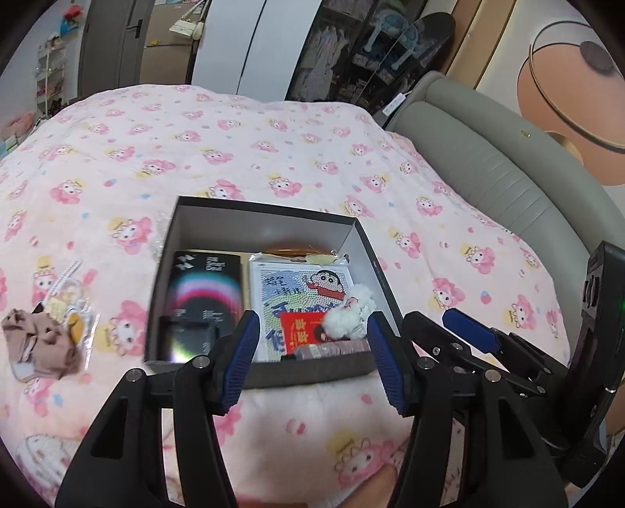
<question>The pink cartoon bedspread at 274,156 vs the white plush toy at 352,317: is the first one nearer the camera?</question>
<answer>no</answer>
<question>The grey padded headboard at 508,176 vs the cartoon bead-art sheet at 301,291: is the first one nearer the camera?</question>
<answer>no</answer>
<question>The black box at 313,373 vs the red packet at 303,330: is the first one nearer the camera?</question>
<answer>yes</answer>
